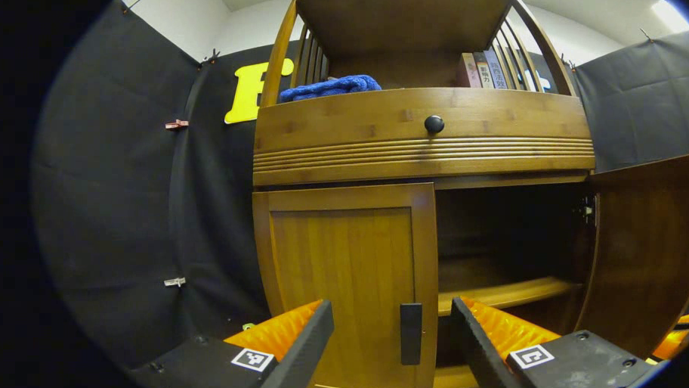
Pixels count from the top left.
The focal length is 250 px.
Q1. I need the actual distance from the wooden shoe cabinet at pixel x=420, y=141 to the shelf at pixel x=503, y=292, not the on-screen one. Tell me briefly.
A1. ~311 mm

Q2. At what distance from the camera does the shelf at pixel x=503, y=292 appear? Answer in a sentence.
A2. The shelf at pixel x=503, y=292 sits about 304 mm away.

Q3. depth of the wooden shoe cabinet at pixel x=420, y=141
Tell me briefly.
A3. Estimated at 307 mm.

